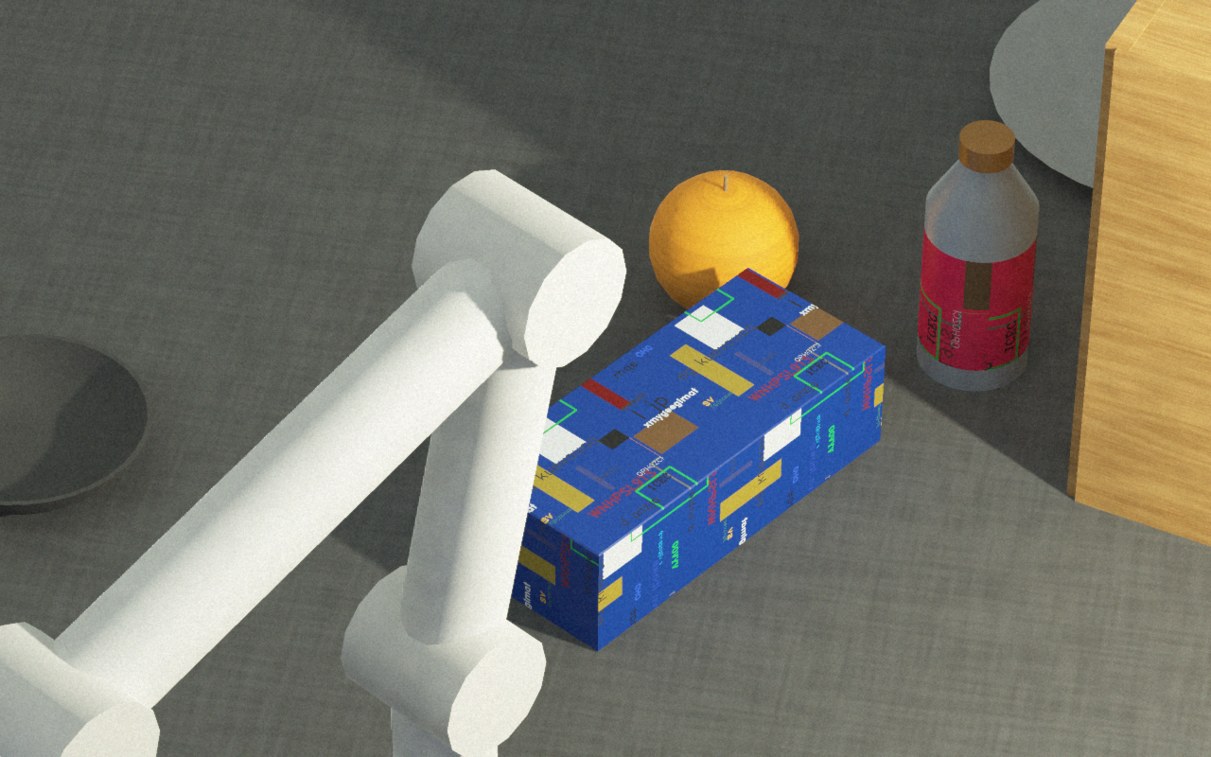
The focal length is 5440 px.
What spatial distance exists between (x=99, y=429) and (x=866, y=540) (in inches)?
16.67

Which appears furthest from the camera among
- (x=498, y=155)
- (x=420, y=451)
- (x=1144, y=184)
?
(x=498, y=155)

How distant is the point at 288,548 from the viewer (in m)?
2.388

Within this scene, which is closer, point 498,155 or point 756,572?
point 756,572

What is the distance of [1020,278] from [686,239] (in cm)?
18.7

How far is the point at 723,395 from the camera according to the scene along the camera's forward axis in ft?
9.524

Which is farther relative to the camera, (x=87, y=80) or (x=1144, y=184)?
(x=87, y=80)

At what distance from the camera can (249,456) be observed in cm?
240.3

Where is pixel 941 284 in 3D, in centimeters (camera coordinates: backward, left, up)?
(-297.4, -18.4, 5.1)

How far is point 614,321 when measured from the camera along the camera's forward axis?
3056 mm

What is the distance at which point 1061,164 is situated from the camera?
3.142m

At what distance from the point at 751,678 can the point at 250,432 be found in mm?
332

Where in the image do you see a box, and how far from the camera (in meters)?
(691, 451), 2.868 meters

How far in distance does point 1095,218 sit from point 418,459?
40.4cm

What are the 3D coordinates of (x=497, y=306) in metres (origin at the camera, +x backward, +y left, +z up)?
(-2.440, 0.049, 0.032)

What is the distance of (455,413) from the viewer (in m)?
2.492

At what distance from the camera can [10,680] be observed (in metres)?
2.332

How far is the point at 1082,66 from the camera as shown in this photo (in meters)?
3.232
